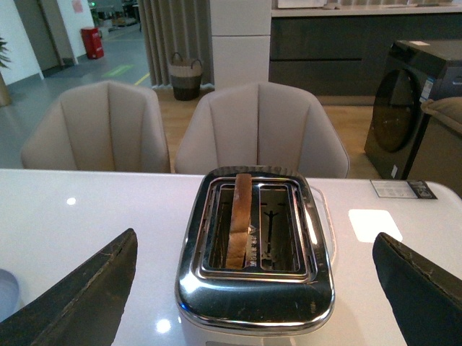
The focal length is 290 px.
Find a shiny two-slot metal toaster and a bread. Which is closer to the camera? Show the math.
Shiny two-slot metal toaster: pixel (271, 300), depth ≈ 25.0 cm
Bread: pixel (240, 225), depth ≈ 28.7 cm
Comparison: 25.0 < 28.7
Answer: shiny two-slot metal toaster
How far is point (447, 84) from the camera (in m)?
1.466
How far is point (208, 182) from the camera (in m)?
0.406
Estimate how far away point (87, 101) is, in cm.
93.8
